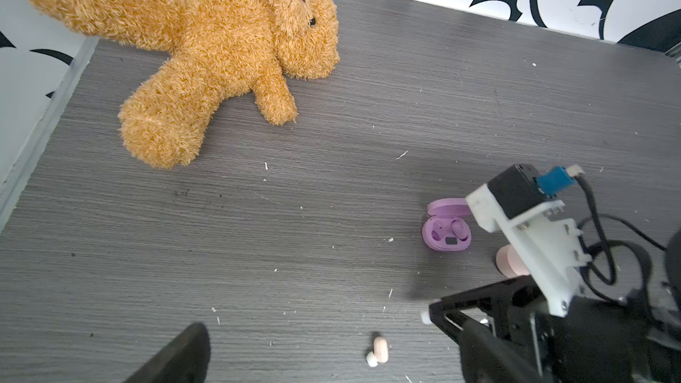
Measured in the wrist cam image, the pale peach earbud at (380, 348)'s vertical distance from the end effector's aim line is 166 mm down.
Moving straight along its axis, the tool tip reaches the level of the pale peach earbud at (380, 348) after 107 mm.
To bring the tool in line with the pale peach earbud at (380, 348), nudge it right.
